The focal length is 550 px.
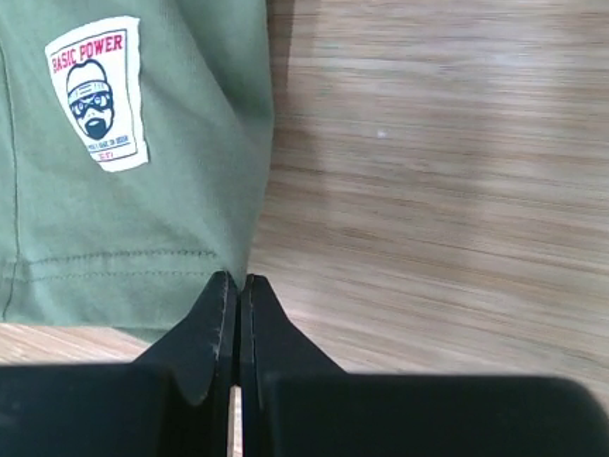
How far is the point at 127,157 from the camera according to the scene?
7.25 inches

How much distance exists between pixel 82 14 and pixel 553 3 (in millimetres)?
141

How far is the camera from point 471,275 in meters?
0.161

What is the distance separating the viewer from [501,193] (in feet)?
0.498

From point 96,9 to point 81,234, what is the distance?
0.083 meters

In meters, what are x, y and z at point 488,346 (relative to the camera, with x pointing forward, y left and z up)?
(0.164, -0.052, -0.034)

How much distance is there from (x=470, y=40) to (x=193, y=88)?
8.1cm

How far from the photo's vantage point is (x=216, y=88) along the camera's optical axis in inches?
6.64

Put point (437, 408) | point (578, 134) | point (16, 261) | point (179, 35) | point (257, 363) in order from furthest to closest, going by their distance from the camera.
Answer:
1. point (16, 261)
2. point (179, 35)
3. point (578, 134)
4. point (257, 363)
5. point (437, 408)

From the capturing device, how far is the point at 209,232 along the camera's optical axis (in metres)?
0.180

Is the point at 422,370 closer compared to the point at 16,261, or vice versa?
the point at 422,370

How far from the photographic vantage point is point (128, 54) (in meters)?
0.172

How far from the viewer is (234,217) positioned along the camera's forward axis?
177 mm

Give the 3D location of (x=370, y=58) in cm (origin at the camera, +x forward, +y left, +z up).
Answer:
(15.6, -1.8, 4.8)

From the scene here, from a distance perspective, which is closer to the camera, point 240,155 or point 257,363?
point 257,363

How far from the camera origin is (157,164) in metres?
0.180

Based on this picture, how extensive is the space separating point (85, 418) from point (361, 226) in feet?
0.466

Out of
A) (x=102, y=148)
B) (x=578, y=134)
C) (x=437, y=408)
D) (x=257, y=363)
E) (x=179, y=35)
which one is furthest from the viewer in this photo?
(x=102, y=148)

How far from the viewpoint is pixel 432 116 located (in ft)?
0.504

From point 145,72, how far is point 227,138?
34 mm

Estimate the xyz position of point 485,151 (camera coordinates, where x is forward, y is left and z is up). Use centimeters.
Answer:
(15.1, -4.8, 2.0)

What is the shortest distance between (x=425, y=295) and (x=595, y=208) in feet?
0.165

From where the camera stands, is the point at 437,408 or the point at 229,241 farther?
the point at 229,241
